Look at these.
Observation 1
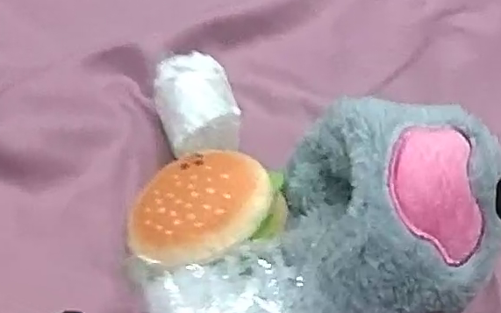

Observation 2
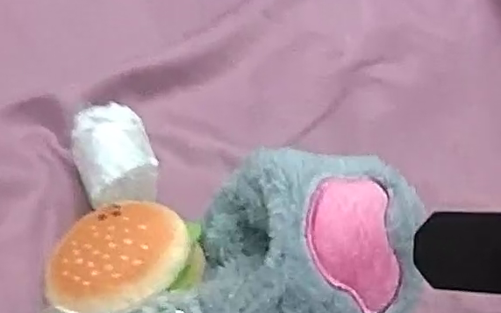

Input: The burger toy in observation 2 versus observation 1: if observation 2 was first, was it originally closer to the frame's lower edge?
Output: Yes
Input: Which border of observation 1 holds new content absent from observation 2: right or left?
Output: Left
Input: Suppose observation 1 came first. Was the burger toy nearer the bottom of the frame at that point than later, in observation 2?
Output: No
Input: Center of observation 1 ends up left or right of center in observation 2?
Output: Left
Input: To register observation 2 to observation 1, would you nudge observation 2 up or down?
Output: Up
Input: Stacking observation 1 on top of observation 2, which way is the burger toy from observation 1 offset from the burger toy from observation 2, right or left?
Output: Right
